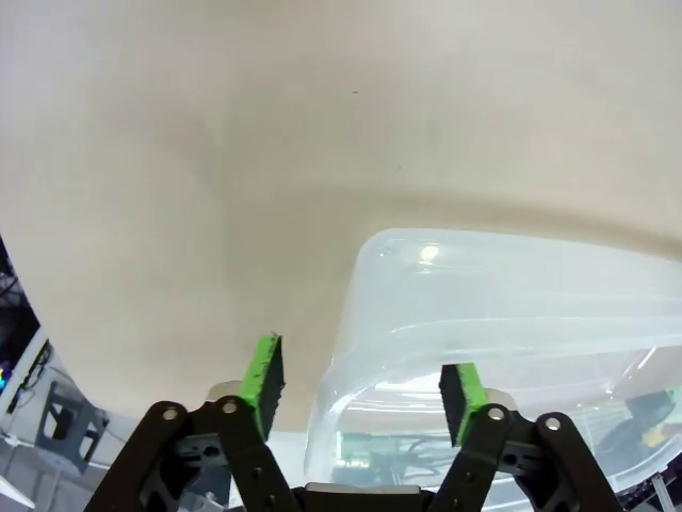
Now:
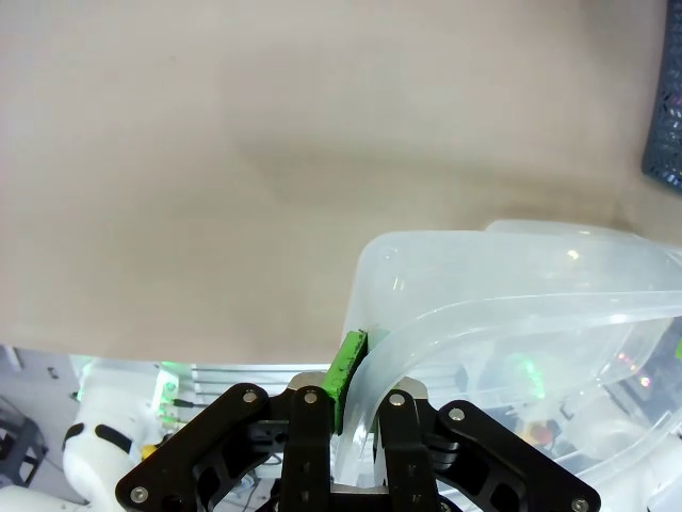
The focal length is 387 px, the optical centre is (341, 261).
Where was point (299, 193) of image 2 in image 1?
[667, 231]
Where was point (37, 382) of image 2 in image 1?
hidden
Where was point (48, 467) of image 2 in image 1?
[108, 438]
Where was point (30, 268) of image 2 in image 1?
[193, 327]
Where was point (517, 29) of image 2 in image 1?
out of view
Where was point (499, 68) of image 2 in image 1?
out of view
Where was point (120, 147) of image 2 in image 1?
[461, 128]
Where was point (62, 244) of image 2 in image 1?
[278, 294]
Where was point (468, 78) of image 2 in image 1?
out of view
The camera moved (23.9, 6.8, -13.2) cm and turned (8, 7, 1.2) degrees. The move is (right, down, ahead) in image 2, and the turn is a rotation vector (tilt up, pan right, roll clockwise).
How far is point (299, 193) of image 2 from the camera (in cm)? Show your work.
In image 1: (667, 231)
Lens distortion: too large to triangulate
Estimated depth ≈ 35.9 cm
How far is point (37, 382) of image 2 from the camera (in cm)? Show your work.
In image 1: hidden, so can't triangulate
Estimated depth ≈ 140.0 cm
